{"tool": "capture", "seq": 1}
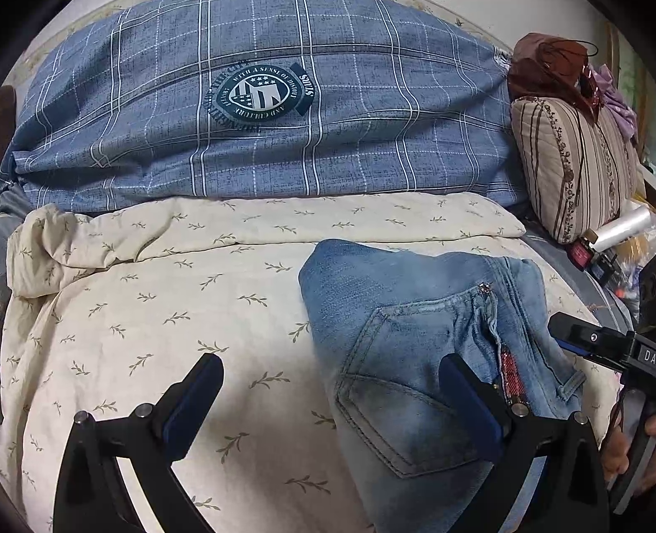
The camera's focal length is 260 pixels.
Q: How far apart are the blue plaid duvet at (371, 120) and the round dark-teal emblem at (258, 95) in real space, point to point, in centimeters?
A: 17.3
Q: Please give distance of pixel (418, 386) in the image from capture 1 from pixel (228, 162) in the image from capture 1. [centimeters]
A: 34.0
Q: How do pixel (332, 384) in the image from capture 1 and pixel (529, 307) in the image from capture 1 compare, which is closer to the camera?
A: pixel (332, 384) in the image from capture 1
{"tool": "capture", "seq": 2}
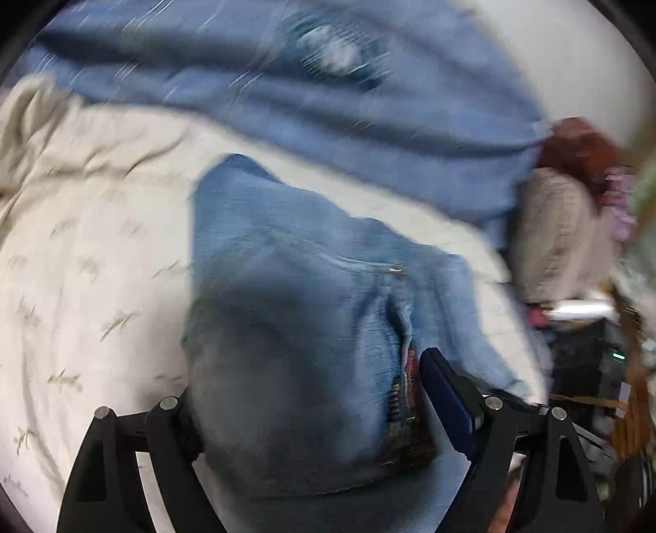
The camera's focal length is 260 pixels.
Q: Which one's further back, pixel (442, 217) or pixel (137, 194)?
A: pixel (442, 217)
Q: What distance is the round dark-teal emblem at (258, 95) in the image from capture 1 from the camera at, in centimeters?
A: 29.7
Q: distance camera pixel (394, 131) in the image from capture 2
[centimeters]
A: 32.3
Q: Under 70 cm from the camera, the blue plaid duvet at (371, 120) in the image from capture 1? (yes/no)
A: yes
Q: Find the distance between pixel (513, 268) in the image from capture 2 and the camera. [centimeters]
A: 55.8
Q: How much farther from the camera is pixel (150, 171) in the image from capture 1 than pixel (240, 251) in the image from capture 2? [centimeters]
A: 15.3
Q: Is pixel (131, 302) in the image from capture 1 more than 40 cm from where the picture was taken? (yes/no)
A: no
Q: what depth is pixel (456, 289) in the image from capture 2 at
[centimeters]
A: 17.7
